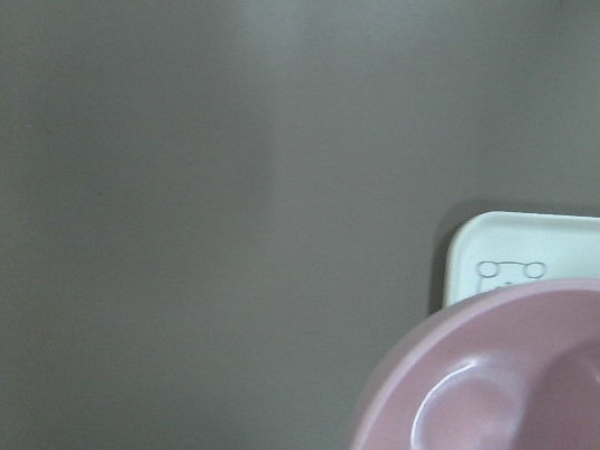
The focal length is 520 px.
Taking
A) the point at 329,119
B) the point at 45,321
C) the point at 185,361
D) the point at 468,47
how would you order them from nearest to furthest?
the point at 45,321 → the point at 185,361 → the point at 329,119 → the point at 468,47

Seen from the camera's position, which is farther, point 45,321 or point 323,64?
point 323,64

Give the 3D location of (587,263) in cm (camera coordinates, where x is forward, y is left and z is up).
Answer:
(41.8, -23.1, -3.1)

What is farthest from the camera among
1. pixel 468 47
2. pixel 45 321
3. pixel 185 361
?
pixel 468 47

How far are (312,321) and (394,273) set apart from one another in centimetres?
6.8

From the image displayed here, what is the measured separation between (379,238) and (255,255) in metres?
0.089

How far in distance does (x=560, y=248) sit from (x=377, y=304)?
0.163 meters

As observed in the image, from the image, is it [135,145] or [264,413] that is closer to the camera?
[135,145]

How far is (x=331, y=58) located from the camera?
35.1 cm

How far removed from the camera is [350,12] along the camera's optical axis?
1.165 feet

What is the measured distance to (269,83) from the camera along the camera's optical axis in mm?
339

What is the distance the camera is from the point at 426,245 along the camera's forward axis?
37.4 centimetres

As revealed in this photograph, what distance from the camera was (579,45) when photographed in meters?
0.415

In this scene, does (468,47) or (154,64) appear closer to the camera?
(154,64)

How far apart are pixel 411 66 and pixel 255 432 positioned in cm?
27.1

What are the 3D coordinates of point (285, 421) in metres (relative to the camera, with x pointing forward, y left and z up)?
(0.344, 0.010, -0.130)

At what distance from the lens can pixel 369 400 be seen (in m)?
0.174

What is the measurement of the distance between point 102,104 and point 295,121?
0.390ft

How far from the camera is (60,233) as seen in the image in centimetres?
30.2

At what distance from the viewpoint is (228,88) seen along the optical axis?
33.1 centimetres

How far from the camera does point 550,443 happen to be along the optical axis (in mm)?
209

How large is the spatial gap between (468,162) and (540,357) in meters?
0.206

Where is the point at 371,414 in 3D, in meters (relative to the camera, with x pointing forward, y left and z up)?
(0.170, -0.023, -0.062)
